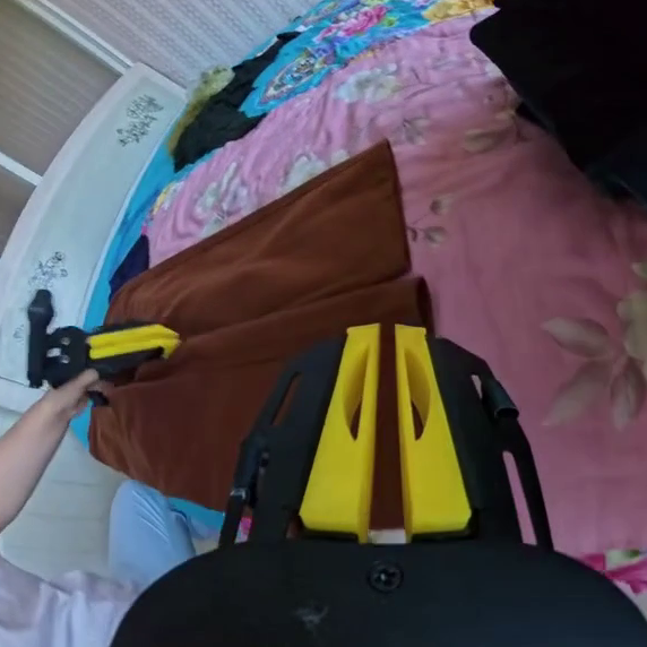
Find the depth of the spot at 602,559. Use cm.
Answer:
Estimated at 12.8 centimeters.
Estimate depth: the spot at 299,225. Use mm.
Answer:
Somewhere near 412 millimeters.
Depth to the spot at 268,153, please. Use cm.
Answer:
57.3 centimeters from the camera.
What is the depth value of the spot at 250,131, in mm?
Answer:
It's 695 millimeters away.
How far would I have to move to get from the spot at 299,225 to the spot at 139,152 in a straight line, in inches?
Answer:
Best guess: 60.1 inches.
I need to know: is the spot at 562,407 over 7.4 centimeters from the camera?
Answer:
Yes
